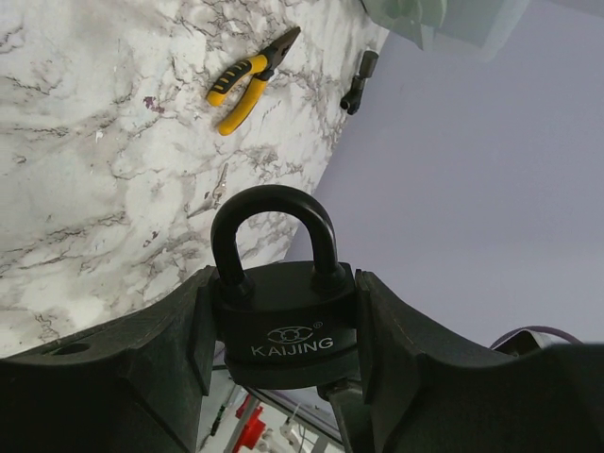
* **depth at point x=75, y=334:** 12.6 inches
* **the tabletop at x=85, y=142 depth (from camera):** 9.5 inches
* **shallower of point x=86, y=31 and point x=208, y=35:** point x=86, y=31
